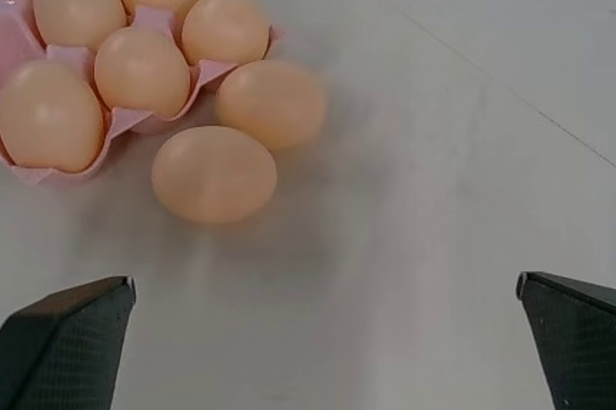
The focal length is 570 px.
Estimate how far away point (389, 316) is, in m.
0.209
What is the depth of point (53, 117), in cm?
22.2
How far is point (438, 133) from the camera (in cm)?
27.1
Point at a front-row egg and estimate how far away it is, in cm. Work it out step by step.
Position in the image: (226, 27)
Edges: (183, 27), (269, 27)
Size in pixels = 269 - 183 = 86 px
True size ≈ 4.0 cm
Distance from the camera = focal length · true size / size in pixels = 570 · 4.0 / 86 = 26.5 cm
